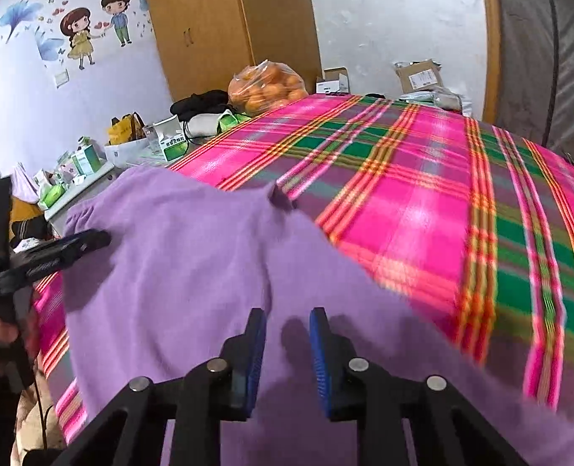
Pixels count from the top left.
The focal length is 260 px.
farther one between the surface at 191,210 and the surface at 438,285: The surface at 191,210
farther one between the surface at 331,79 and the surface at 98,308: The surface at 331,79
the surface at 145,157 depth (from camera): 34.1 inches
